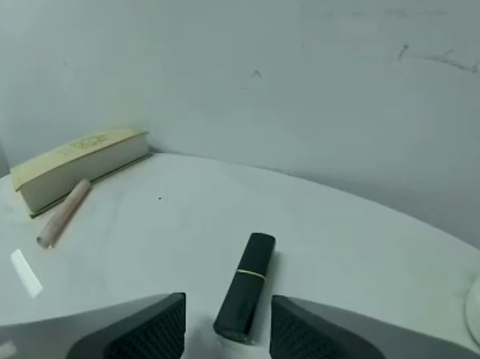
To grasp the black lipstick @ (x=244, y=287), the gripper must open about 2 cm.
